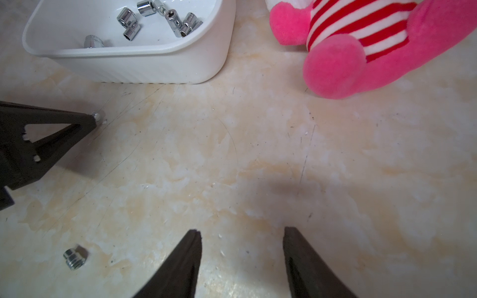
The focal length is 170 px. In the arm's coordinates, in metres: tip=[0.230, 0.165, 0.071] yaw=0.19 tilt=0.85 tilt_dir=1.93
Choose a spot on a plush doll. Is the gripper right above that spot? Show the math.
Plush doll: at (361, 51)
Going straight down, the gripper lands at: (253, 232)
Offset right in the image ≈ 0.084 m
Offset up in the image ≈ 0.111 m
Image right, in the arm's axes = (cos(yaw), sin(yaw)) = (cos(0.19), sin(0.19)) = (0.982, 0.189)
Image up, in the arm's axes = (-sin(yaw), cos(yaw)) = (-0.189, 0.982)
Move = offset right × image right + offset up × image up = 0.084 × (0.982, 0.189) + 0.111 × (-0.189, 0.982) = (0.062, 0.125) m
Target = tip + move = (0.230, 0.165) + (0.062, 0.125) = (0.292, 0.290) m
Distance to move = √(0.062² + 0.125²) = 0.140 m
Lined up (within 0.02 m)? 0.140 ≥ 0.02, so no
